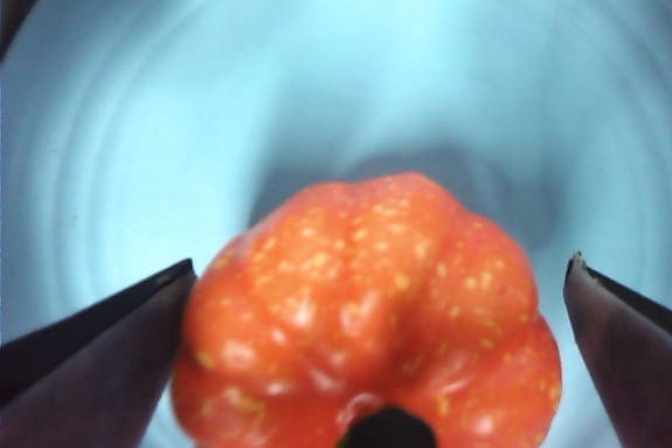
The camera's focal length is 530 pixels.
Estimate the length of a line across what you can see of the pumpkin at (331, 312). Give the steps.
Physical size ≈ 6.8 cm
Edges: (187, 312), (539, 312)
Size in the image = 539 − 187 = 352 px
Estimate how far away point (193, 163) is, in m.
0.15
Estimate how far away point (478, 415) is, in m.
0.09
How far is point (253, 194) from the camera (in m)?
0.15
